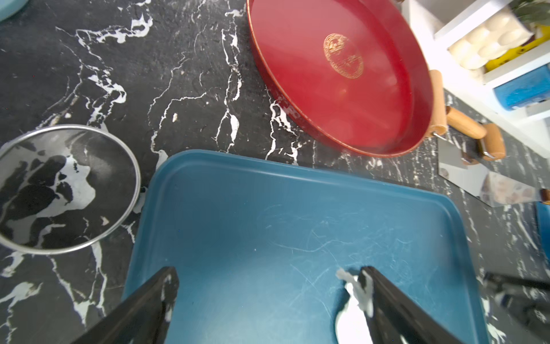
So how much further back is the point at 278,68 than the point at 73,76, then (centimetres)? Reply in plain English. It's 7.4 cm farther away.
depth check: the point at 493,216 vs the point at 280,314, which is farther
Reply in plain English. The point at 493,216 is the farther one.
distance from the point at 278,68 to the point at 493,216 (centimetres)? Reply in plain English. About 41.4 cm apart.
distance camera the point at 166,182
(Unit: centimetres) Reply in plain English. I'd say 15.8 cm.
